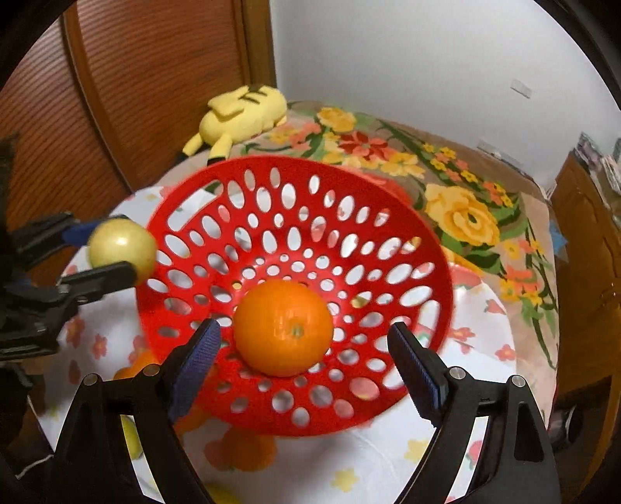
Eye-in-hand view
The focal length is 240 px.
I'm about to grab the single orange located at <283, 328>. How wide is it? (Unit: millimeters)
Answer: I'd say 73 mm.
